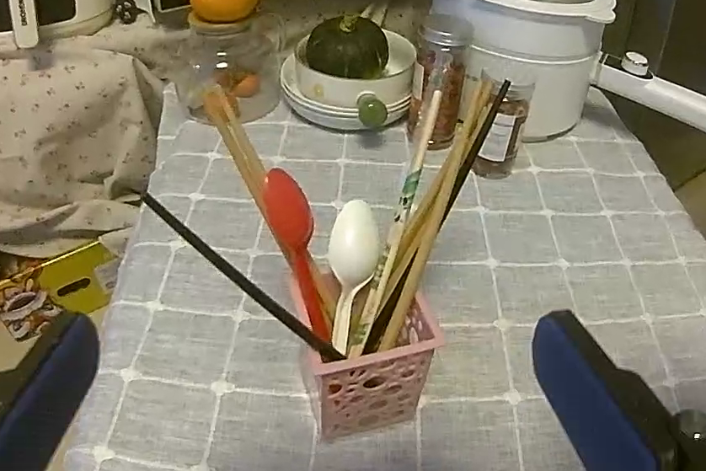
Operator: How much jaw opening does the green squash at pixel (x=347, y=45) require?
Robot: ~9.6cm
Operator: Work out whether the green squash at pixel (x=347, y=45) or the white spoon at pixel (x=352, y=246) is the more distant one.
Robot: the green squash
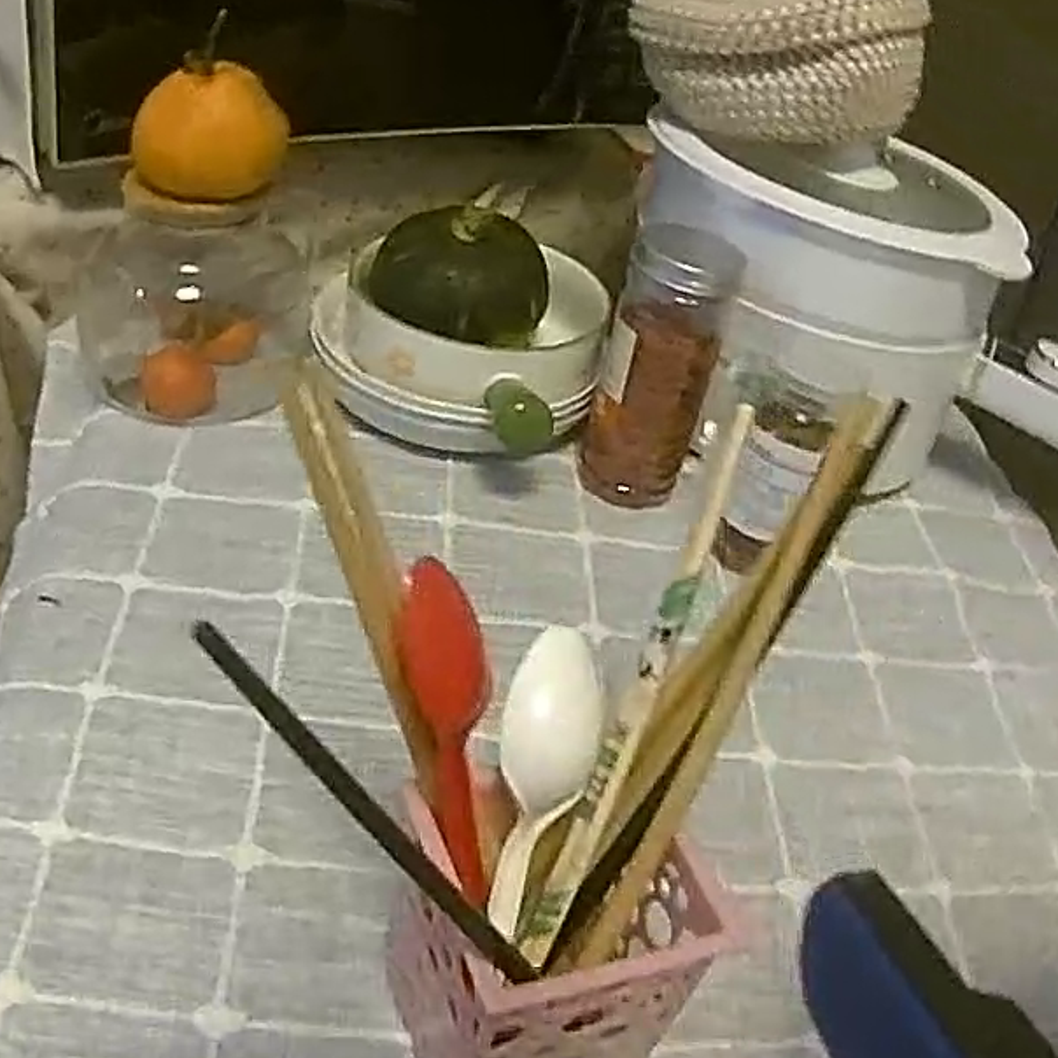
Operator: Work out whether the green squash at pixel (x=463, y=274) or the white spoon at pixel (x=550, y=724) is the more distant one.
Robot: the green squash
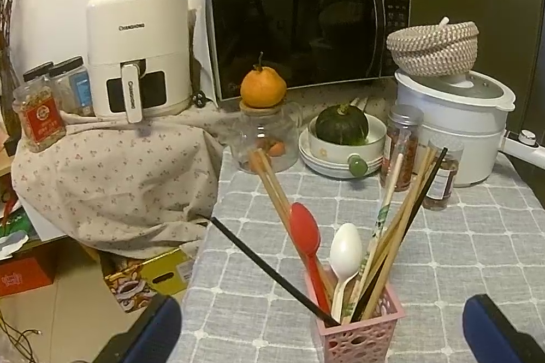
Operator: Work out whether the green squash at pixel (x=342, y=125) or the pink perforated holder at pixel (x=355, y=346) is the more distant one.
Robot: the green squash
